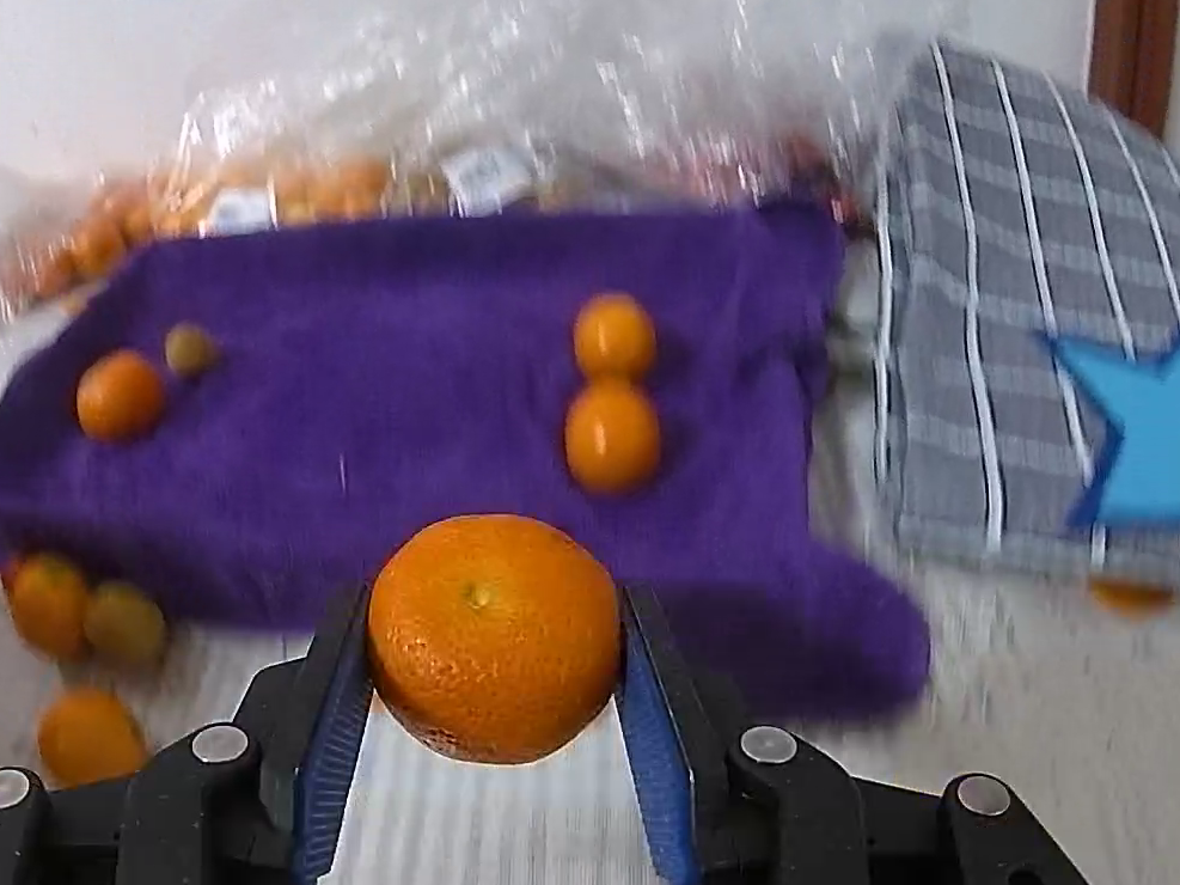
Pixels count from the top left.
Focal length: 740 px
Out of the tangerine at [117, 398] and the small greenish-brown fruit at [123, 626], the wider one in real life is the tangerine.
In terms of distance from the viewer, the orange at [489, 620] is, compared with the purple towel at [396, 377], closer.
the orange at [489, 620] is the destination; in depth from the camera, the tangerine goes closer
